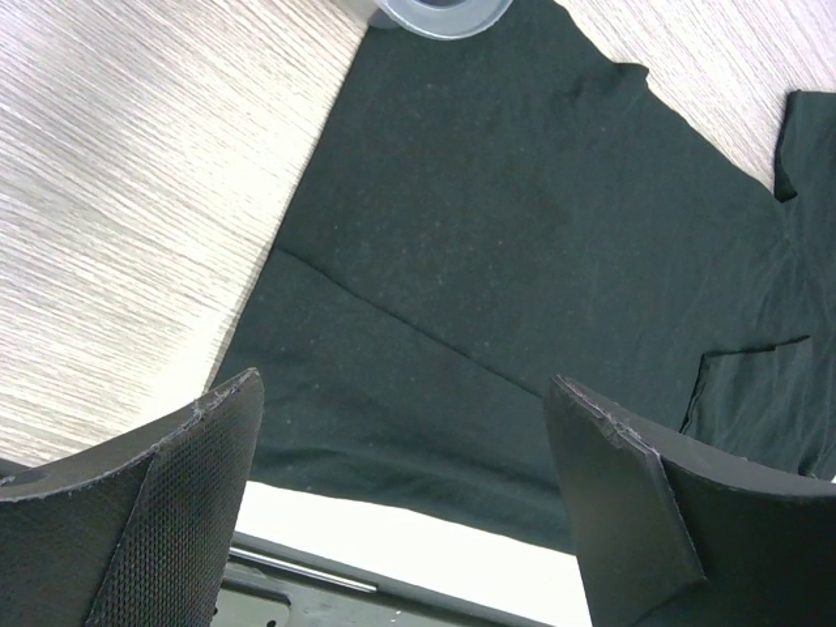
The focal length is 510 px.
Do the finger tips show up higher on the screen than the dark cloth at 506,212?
no
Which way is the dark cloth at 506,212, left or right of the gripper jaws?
right
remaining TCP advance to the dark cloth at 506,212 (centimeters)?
20.1
